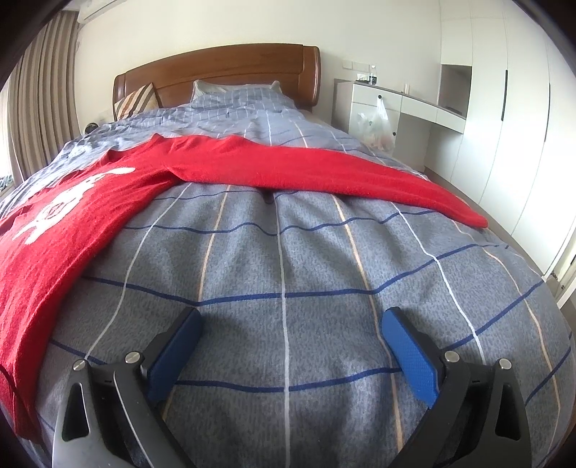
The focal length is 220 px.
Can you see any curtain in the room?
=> Yes, there is a curtain at the left side of the view.
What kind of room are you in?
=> I am in a bedroom.
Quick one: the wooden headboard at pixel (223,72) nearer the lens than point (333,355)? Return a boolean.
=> False
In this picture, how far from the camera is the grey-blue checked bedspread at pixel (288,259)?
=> About 4.8 inches.
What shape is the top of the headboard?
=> Gently curved with rounded corners
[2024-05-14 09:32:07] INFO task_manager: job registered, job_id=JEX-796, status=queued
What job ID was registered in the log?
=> The registered job ID is JEX-796.
